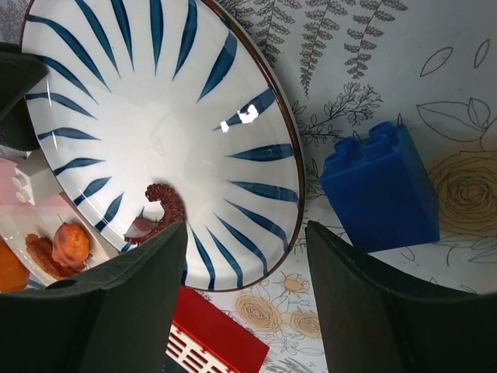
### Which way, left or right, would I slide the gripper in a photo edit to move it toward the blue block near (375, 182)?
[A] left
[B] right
[B]

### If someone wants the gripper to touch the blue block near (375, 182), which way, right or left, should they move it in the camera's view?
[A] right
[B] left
[A]

